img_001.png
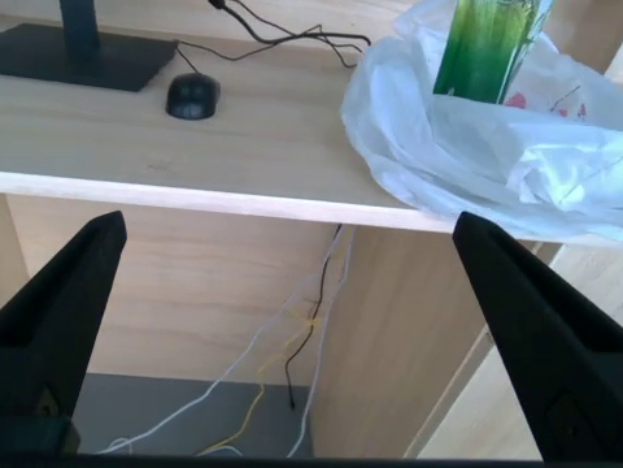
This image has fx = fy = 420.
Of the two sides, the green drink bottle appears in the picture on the right.
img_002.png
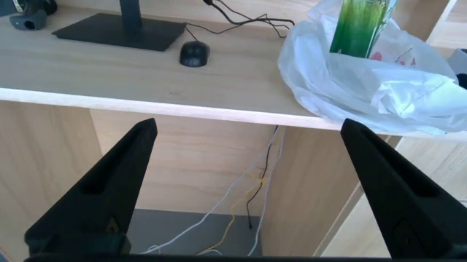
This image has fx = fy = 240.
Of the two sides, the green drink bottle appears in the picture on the right.
